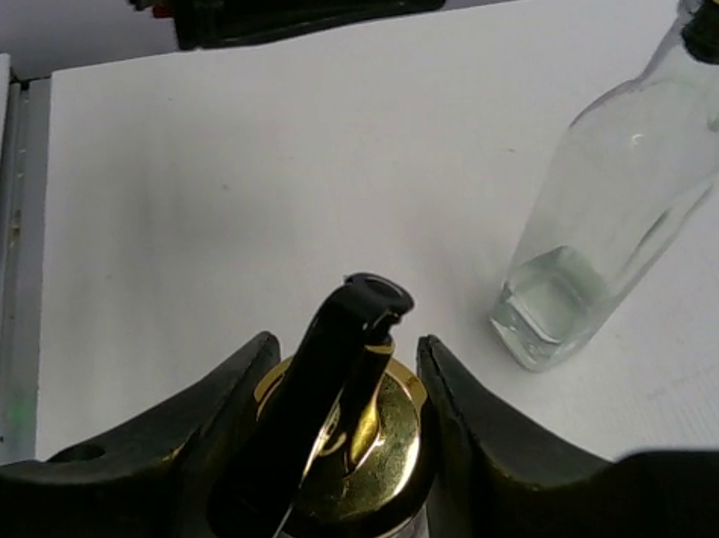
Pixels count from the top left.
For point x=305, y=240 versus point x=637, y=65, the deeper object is point x=637, y=65.
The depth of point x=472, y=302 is 40 centimetres.
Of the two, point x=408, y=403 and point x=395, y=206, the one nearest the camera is point x=408, y=403.
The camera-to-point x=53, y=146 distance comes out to 48 centimetres.
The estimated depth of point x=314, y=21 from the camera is 18 centimetres.
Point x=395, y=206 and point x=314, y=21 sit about 27 centimetres from each other.
